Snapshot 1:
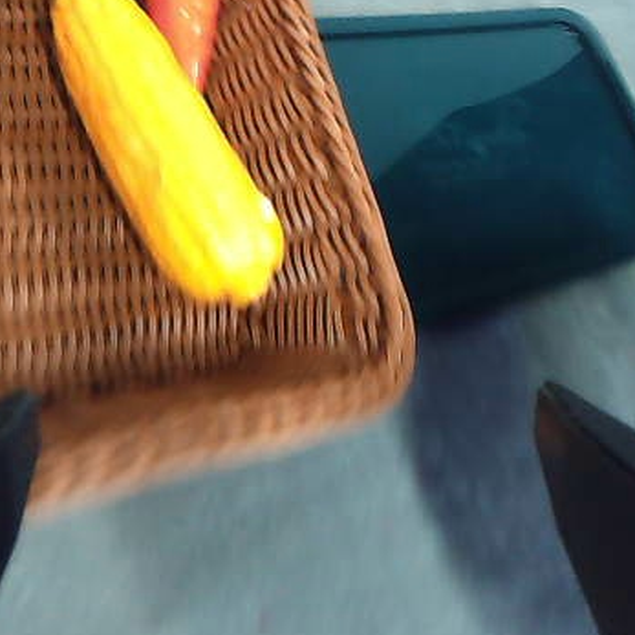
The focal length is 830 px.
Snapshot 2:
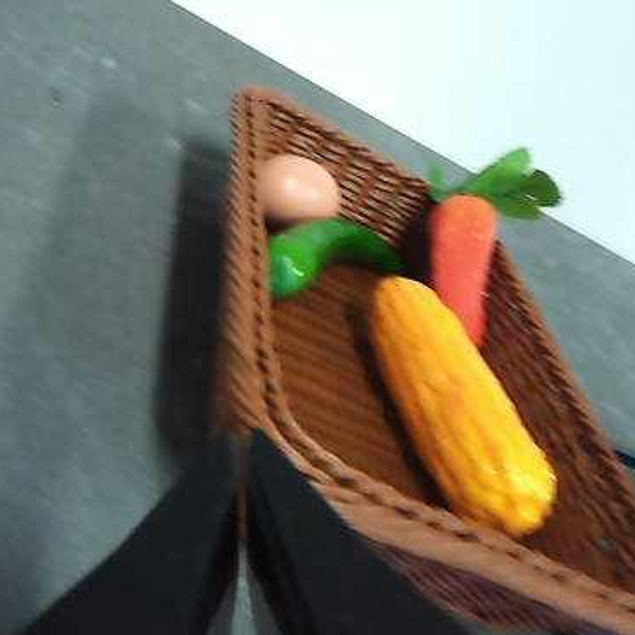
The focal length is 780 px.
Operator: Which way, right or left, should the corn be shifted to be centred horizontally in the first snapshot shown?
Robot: Right
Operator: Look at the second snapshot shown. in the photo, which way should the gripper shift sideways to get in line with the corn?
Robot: Right
